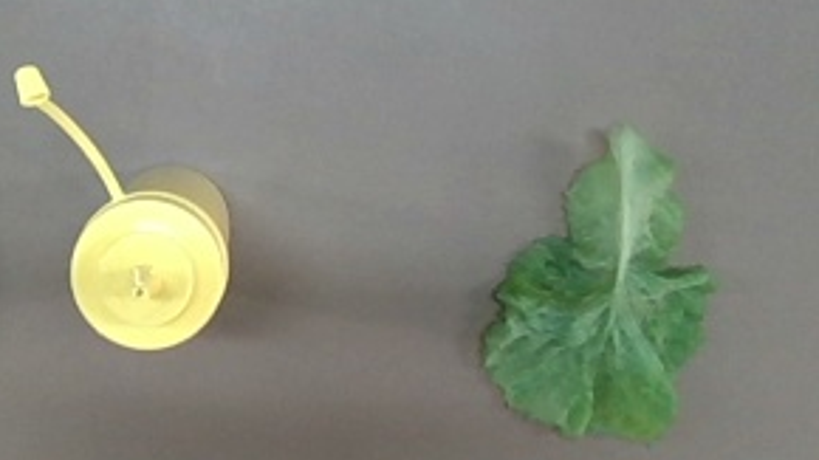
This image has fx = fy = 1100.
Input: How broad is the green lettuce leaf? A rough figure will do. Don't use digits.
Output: ten centimetres
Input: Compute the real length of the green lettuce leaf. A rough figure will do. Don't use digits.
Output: sixteen centimetres
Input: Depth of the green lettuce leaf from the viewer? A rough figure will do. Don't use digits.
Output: fifty-nine centimetres
